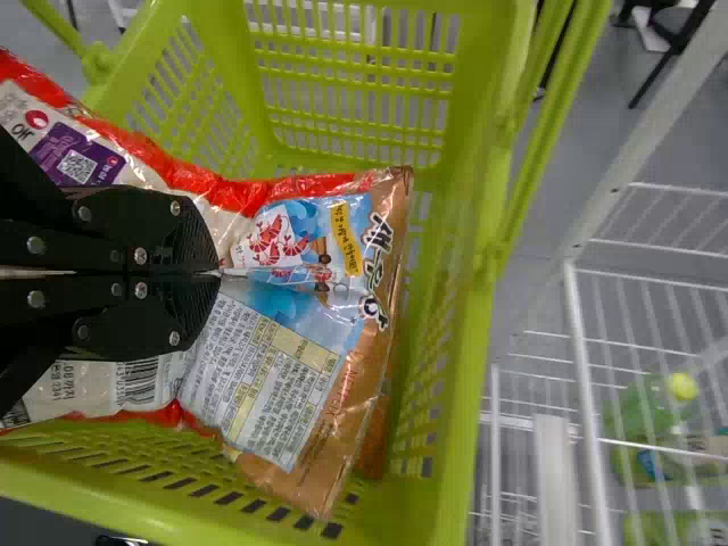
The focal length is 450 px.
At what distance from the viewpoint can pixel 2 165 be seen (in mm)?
94

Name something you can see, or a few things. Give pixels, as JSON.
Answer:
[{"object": "green basket", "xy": [461, 369]}]
